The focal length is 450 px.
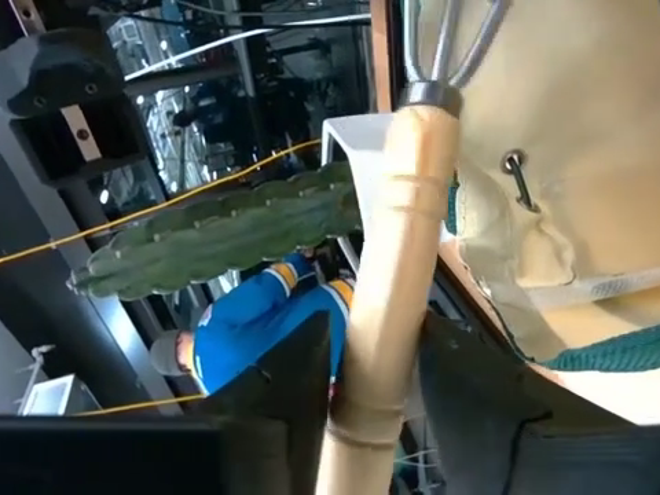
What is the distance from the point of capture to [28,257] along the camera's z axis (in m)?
2.938

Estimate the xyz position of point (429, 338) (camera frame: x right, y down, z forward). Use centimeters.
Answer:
(2.1, 1.9, 9.3)

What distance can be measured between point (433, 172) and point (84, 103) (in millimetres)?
220

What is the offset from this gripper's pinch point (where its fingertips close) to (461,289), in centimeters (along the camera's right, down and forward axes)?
(14.6, 3.0, 41.8)

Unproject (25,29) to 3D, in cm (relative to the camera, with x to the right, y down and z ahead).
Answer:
(-14.4, -10.3, 21.0)

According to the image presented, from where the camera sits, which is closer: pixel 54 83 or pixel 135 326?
pixel 54 83

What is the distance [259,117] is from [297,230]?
112.94 inches

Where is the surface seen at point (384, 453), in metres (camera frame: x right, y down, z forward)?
(0.012, 0.044, 0.094)

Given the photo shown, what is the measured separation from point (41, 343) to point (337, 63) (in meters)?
2.972

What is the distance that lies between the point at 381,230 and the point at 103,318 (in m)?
3.697

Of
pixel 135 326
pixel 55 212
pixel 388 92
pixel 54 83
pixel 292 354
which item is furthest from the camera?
pixel 135 326

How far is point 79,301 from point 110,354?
54.2 centimetres

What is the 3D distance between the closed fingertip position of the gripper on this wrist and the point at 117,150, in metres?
0.210

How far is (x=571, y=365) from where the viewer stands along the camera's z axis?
105 mm

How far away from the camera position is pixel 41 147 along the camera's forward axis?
0.236 metres

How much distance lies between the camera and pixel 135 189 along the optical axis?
3038mm

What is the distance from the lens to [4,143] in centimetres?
259.7

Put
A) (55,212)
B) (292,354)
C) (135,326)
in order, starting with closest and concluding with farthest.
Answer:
(292,354)
(55,212)
(135,326)

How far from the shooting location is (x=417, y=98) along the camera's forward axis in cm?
9.4

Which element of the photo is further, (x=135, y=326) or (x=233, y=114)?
(x=135, y=326)

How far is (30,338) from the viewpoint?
321.7 cm

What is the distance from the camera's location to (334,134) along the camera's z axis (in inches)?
14.28

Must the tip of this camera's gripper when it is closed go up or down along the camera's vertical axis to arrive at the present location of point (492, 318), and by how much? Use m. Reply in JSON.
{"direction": "down", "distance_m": 0.056}

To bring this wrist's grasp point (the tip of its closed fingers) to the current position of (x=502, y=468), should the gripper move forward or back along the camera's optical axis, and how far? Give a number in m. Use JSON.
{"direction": "back", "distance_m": 0.046}

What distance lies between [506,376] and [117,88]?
248mm

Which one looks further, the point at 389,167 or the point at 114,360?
the point at 114,360

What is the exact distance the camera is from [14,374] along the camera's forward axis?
3161mm
